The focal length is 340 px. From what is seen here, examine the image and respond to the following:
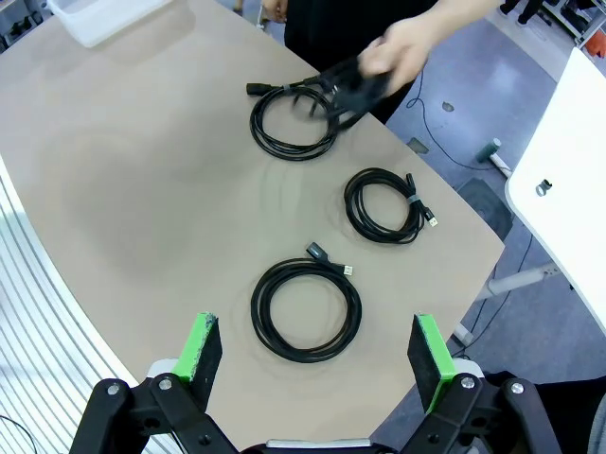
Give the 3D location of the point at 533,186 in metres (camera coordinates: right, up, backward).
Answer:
(0.519, 0.109, -0.644)

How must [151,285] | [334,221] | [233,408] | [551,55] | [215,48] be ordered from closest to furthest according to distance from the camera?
[233,408] < [151,285] < [334,221] < [215,48] < [551,55]

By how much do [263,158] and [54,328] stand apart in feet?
1.759

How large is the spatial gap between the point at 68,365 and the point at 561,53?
435.8cm

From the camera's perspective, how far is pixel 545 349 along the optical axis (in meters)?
1.447

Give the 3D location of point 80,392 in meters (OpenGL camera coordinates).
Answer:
(-0.432, -0.304, -0.507)

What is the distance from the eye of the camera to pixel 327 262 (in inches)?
19.55

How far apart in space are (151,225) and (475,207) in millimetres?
1103

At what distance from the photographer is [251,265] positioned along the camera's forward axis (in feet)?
1.618

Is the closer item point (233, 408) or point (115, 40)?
point (233, 408)

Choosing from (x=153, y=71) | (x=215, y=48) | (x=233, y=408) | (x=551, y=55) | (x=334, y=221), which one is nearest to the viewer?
(x=233, y=408)

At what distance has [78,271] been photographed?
1.460ft

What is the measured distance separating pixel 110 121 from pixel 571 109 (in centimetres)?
123.9

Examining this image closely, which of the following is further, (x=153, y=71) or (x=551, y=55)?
(x=551, y=55)

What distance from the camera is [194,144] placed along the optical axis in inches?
21.28

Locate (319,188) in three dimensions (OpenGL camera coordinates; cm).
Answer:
(2.5, 7.5, -54.8)

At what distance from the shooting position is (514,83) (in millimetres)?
2114

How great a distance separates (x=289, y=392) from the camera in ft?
1.459

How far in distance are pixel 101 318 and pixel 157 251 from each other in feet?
0.443

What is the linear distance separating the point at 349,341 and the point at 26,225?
720mm

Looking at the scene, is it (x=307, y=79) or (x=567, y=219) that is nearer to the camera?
(x=307, y=79)

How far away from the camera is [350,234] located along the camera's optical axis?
0.532m

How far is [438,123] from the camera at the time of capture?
181.0cm
